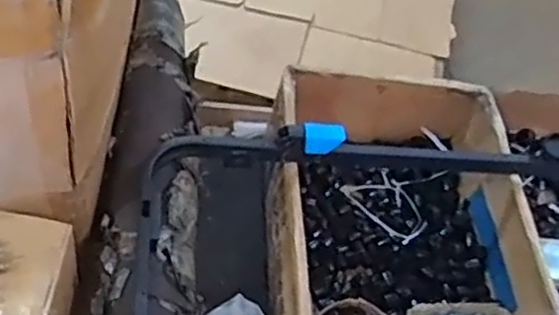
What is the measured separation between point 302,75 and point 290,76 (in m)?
0.04

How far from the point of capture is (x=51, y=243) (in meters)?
0.69

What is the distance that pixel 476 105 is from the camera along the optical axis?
110.7cm

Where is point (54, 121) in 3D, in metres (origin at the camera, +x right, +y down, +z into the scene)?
(-0.226, -0.037, 0.630)

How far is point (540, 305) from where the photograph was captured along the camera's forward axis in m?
0.90

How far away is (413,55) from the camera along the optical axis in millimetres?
2299

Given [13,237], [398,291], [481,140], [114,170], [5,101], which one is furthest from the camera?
[481,140]

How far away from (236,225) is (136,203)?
297mm

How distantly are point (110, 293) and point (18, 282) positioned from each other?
115mm

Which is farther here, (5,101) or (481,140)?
(481,140)

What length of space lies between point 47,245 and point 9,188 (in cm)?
7.8

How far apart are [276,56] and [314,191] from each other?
120.9 centimetres

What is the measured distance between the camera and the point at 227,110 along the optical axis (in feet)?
4.11

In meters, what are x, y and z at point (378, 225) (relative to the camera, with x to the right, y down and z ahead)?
(0.156, 0.111, 1.086)

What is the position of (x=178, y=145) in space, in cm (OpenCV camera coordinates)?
(-13.7, -1.7, 86.7)

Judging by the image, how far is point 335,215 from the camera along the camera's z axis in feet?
3.58

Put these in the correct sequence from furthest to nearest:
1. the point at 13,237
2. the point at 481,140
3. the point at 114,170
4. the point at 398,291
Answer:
the point at 481,140 → the point at 398,291 → the point at 114,170 → the point at 13,237

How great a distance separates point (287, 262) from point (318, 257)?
18.4 centimetres

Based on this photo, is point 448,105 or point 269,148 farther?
point 448,105

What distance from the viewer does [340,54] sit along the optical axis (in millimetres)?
2261

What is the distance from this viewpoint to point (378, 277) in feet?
3.34

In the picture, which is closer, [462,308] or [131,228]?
[131,228]

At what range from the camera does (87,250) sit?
31.68 inches
